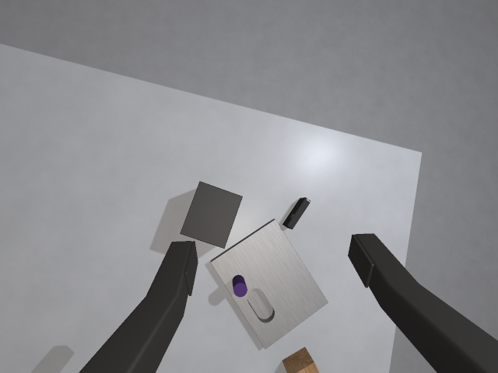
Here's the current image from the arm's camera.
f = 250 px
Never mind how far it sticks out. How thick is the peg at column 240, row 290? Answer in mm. 18 mm.
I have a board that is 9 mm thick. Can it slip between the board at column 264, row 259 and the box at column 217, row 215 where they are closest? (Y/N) Y.
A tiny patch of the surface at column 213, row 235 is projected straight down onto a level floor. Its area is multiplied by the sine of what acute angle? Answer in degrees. 90°.
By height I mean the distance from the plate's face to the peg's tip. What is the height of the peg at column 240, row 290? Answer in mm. 40 mm.
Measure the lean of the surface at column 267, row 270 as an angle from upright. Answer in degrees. 90°.
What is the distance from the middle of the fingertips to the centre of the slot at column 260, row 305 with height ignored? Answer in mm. 132 mm.
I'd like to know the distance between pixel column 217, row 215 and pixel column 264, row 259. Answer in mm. 112 mm.
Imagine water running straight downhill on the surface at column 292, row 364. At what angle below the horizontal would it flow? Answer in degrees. 90°.
